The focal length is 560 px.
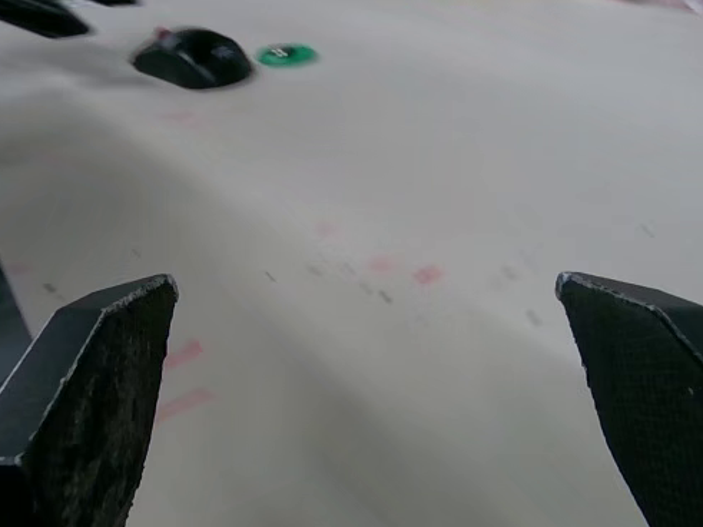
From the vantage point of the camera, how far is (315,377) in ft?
0.585

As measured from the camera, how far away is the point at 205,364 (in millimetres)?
183

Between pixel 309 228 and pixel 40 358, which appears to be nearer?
pixel 40 358

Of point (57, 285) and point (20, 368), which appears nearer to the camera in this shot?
point (20, 368)

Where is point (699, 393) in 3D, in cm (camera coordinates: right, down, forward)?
(4.1, 1.5, 6.9)

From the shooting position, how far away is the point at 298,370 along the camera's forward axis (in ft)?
0.594

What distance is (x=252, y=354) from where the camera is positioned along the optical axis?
0.613 feet

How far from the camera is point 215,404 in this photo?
0.555ft

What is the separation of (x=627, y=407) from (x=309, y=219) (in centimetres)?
18.6

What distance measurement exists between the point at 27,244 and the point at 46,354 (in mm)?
221

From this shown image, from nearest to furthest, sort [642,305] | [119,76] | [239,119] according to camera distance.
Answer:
[642,305] → [239,119] → [119,76]

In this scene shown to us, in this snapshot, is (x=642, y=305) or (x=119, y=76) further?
(x=119, y=76)

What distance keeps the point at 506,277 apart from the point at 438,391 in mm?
65

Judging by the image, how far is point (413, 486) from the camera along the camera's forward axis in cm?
14.6

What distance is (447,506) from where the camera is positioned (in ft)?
0.461

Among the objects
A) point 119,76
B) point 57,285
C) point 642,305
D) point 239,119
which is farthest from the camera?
point 119,76

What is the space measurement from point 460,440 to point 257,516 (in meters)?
0.058

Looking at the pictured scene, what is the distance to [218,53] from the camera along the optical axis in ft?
1.367

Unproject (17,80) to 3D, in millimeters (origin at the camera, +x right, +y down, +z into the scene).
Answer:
(-284, -155, 452)

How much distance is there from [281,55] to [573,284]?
422 mm

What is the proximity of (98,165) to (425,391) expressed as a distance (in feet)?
0.791

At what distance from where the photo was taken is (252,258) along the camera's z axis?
23.3 cm

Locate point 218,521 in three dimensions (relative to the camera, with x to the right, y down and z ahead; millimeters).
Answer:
(-34, 65, 138)
